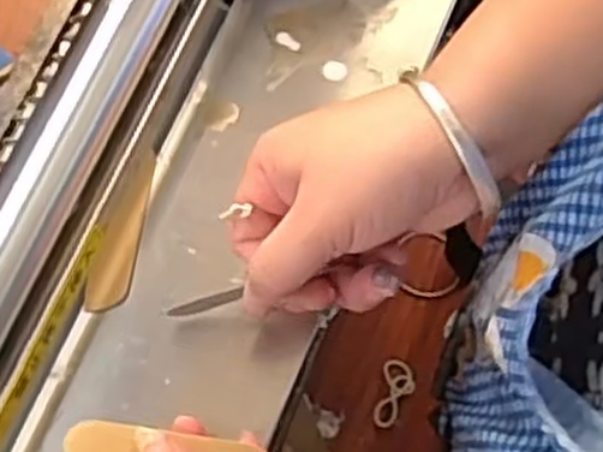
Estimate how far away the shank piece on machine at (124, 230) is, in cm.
42.7
